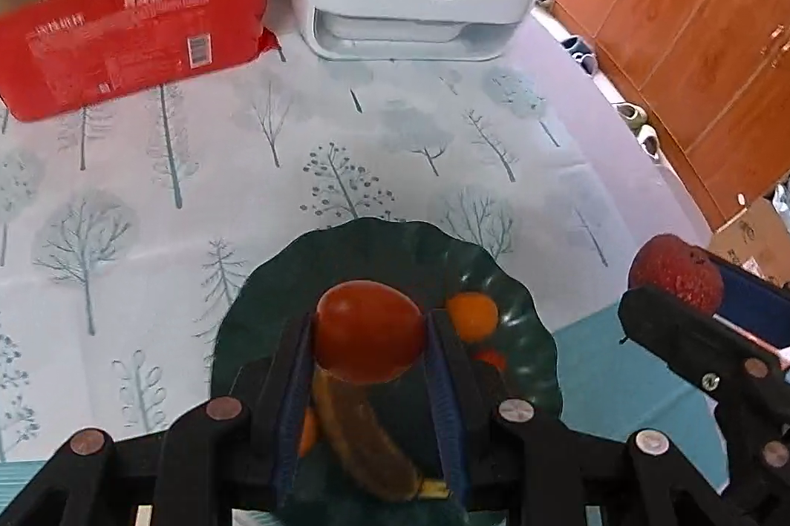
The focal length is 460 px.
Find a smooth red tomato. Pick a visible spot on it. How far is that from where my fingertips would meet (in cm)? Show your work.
Where the fingertips would meet: pixel (361, 328), depth ≈ 13.1 cm
Smooth red tomato: pixel (370, 334), depth ≈ 10.7 cm
Forward = object depth − fingertip depth = 10.7 − 13.1 = -2.4 cm
Right of the fingertips ≈ 0.2 cm
Down from the fingertips ≈ -0.5 cm
Distance = √(forward² + right² + down²) = √((-2.4)² + 0.2² + (-0.5)²) = 2.5 cm
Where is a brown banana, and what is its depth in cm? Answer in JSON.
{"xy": [365, 441], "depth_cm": 24.5}
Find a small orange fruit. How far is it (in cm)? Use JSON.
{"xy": [473, 315], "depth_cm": 30.1}
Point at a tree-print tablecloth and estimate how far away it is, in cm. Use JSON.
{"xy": [83, 196], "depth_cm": 33.9}
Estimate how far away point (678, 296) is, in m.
0.10
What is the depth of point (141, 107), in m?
0.40
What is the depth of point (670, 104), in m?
1.54
